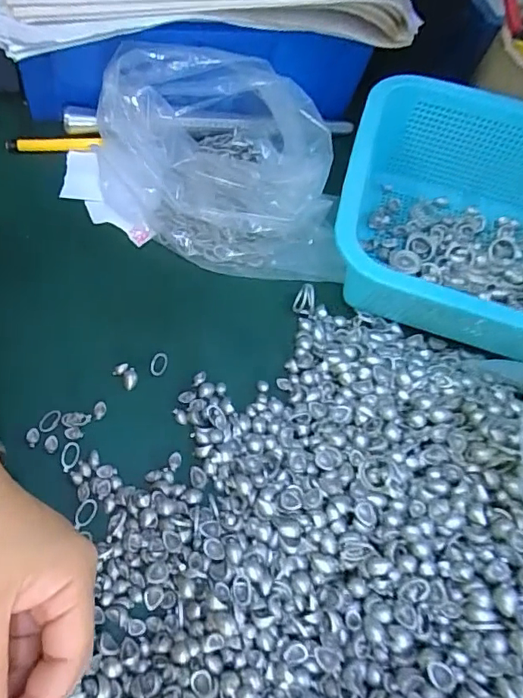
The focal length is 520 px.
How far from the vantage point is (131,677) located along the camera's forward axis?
0.246 m

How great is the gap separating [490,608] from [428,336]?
0.175m

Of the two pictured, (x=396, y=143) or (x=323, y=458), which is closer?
(x=323, y=458)

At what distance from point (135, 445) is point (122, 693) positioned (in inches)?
4.94

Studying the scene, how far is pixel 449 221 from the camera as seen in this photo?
0.433 m

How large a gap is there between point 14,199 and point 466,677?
0.408m

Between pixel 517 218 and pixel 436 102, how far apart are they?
113 millimetres

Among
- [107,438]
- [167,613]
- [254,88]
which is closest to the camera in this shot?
[167,613]

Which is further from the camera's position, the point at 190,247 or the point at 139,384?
the point at 190,247

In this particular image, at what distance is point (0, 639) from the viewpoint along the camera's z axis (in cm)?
18.5

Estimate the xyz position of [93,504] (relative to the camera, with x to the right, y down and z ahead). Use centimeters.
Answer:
(-9.9, 9.0, 28.1)

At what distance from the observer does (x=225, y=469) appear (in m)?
0.304

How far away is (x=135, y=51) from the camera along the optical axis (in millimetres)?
355

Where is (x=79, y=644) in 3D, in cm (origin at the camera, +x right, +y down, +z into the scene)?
(-7.8, 12.4, 20.3)

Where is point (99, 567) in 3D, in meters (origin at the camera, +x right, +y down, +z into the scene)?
(-0.090, 0.118, 0.265)

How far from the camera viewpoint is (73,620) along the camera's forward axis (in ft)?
0.668

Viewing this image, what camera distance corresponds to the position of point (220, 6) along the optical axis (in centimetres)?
35.0

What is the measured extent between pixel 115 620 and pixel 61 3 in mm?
379

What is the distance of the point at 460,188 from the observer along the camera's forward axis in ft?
1.455

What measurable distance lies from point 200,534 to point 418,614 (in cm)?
11.3

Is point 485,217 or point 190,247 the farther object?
point 485,217

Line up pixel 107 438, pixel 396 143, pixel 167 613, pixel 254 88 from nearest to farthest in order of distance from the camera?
pixel 167 613, pixel 107 438, pixel 254 88, pixel 396 143

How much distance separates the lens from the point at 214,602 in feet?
0.852
